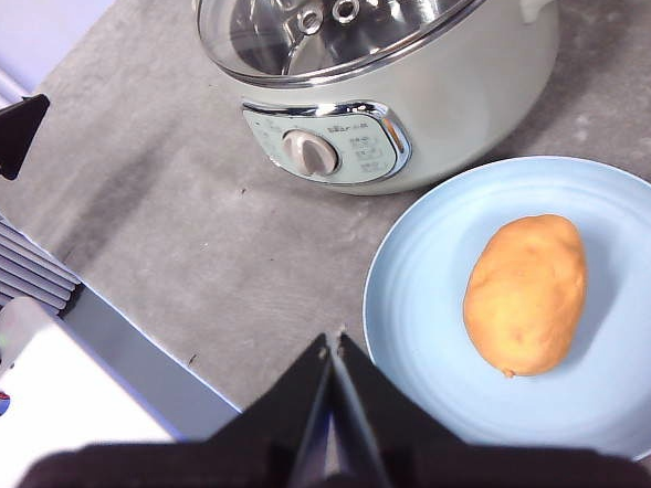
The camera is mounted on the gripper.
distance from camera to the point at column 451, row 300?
33.0 cm.
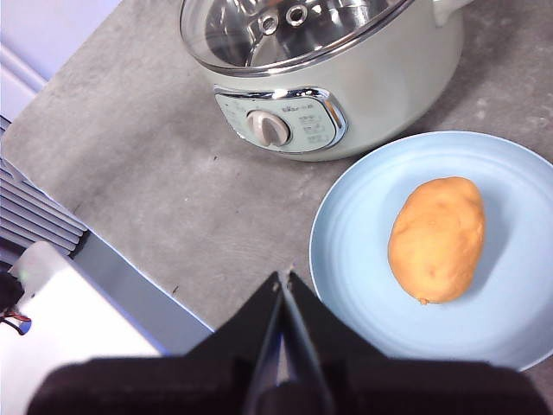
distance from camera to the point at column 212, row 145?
47.6 cm.
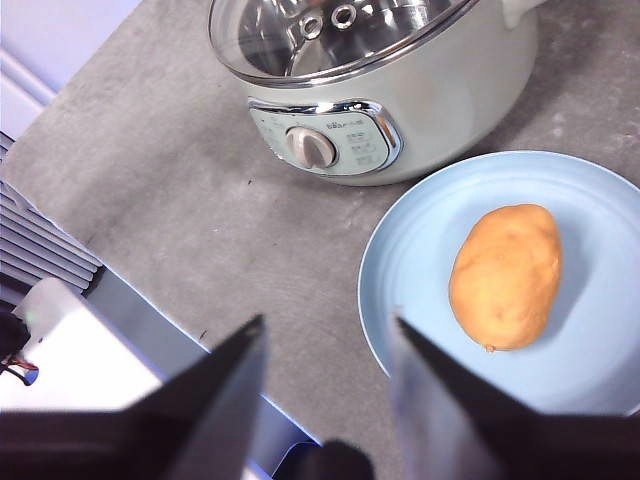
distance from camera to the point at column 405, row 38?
27.0 cm.
